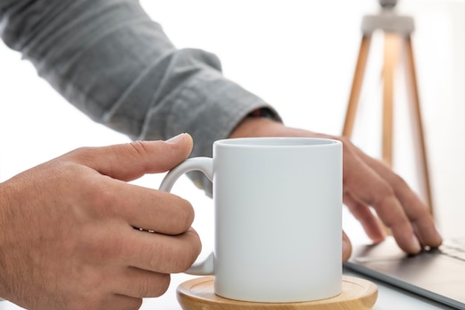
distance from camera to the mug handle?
About 823 millimetres
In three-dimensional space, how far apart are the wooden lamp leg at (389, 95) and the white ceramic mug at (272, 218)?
About 1067 millimetres
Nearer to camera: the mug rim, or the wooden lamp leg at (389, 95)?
The mug rim
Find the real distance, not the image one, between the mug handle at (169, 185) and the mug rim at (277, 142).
About 75 millimetres
